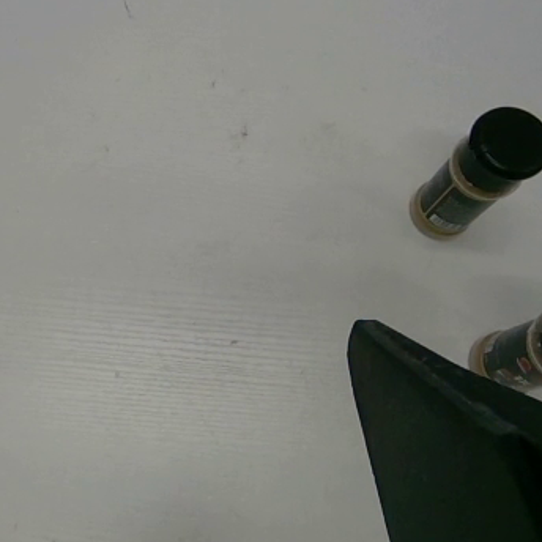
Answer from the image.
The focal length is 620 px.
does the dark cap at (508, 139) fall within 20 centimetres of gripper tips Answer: no
